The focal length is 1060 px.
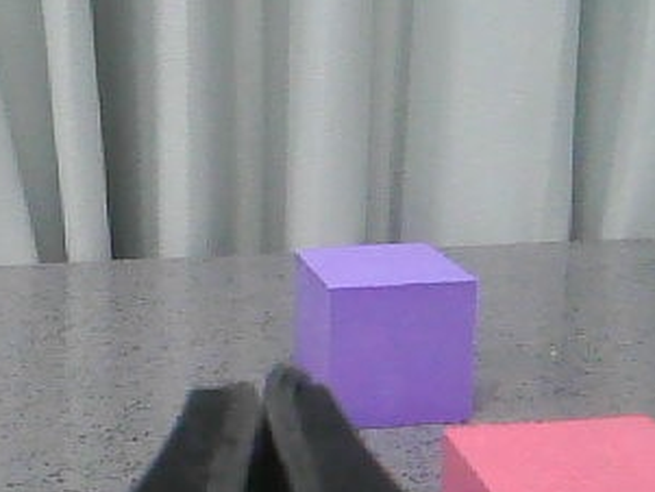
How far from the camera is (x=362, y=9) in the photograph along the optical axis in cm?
67.4

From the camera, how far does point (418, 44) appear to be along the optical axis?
709 millimetres

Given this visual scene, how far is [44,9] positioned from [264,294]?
0.710 ft

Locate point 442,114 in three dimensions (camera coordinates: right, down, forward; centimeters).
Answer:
(7.6, -8.7, 71.1)

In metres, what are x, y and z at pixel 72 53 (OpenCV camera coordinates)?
(-0.153, -0.116, 0.630)

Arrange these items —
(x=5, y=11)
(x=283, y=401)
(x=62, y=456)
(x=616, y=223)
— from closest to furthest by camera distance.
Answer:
(x=283, y=401) → (x=62, y=456) → (x=5, y=11) → (x=616, y=223)

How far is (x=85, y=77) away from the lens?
0.638 meters

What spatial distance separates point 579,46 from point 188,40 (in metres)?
0.259

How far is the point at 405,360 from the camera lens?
428 mm

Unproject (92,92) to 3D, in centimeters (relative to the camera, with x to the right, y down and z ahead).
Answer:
(-14.5, -9.4, 64.6)

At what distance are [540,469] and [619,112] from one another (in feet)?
1.641

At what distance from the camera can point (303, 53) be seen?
675 mm

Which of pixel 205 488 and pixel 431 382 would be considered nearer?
pixel 205 488

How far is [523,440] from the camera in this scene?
288mm

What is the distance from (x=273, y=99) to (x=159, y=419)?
1.037 feet

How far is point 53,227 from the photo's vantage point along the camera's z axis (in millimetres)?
676

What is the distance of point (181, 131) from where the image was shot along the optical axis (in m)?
0.668

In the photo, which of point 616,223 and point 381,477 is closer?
point 381,477

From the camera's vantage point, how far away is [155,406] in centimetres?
44.7

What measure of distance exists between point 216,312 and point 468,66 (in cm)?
25.1

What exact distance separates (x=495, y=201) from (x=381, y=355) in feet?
1.053

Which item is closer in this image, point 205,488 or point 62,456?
point 205,488

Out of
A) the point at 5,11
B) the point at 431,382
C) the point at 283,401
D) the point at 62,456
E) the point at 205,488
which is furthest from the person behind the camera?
the point at 5,11
